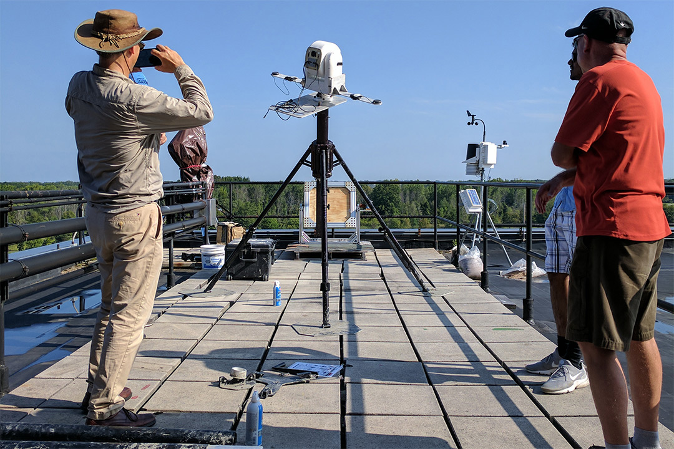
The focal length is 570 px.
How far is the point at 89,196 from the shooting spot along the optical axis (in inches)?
89.2

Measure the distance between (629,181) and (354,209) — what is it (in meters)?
6.01

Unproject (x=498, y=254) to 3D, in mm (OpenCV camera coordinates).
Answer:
(2255, 421, 7883)

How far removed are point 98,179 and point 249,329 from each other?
1.71m

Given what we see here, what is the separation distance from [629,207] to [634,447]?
82 cm

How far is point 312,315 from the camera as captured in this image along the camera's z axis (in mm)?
4082

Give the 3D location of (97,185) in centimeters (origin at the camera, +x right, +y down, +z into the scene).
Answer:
(-95, -15, 225)

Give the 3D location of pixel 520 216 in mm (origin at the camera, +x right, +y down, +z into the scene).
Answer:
(2800, -128, 8625)

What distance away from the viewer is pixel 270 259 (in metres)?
5.54

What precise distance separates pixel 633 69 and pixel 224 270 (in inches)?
144

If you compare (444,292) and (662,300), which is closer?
(662,300)

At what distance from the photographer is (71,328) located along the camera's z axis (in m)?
3.90

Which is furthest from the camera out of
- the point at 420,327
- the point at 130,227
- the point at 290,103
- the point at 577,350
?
the point at 290,103

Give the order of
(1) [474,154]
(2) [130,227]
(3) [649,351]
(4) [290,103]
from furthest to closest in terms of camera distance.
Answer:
(1) [474,154]
(4) [290,103]
(2) [130,227]
(3) [649,351]

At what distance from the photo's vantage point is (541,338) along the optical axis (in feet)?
11.2

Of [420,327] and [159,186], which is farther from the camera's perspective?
[420,327]

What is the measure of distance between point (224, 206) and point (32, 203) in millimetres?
5690

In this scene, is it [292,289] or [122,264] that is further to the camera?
[292,289]

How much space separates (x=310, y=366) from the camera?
2896 mm

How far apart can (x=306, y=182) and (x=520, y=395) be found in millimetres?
5790

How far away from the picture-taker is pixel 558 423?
7.33ft

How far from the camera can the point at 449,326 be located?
12.3ft

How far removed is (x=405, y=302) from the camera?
4.52m
